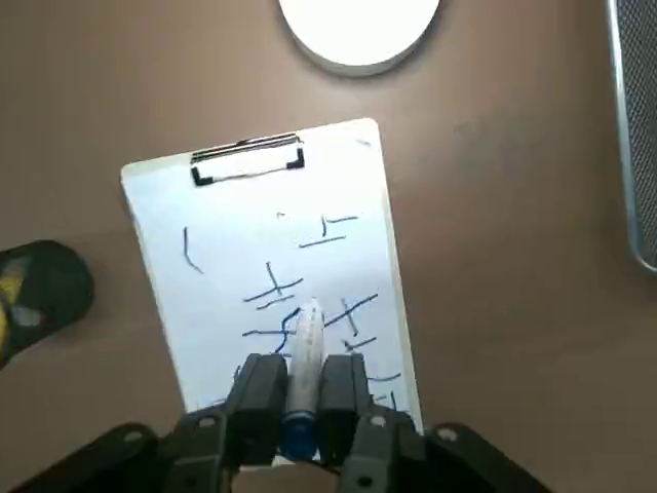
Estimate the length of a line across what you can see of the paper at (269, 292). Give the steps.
Actual span ≈ 21.8 cm
Edges: (160, 311), (397, 270)
Span in the image = sqrt((397 - 160)^2 + (311 - 270)^2) = 241 px
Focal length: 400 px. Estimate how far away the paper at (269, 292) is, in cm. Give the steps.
Distance from the camera = focal length * actual span / span in the image = 400 * 21.8 / 241 = 36.2 cm
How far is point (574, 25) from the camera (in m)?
0.308
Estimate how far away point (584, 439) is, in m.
0.380
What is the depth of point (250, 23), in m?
0.315
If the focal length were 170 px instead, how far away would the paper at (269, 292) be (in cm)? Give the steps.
Distance from the camera = focal length * actual span / span in the image = 170 * 21.8 / 241 = 15.4 cm
